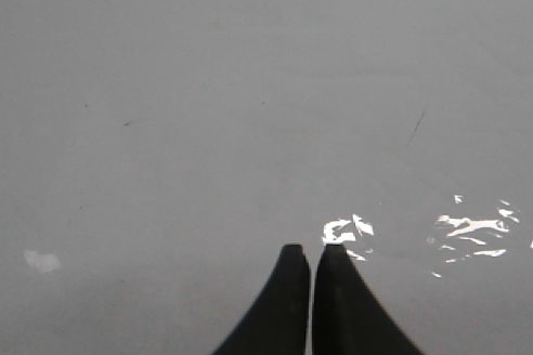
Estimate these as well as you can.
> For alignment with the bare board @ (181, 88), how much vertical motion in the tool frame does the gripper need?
I'd say 1.1cm up.
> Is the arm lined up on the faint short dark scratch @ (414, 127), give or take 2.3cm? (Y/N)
N
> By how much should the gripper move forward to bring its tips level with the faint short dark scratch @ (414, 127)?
10.5cm in the pointing direction.
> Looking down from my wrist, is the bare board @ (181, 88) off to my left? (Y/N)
Y
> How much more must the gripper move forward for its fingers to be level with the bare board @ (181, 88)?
Something like 11.5cm.
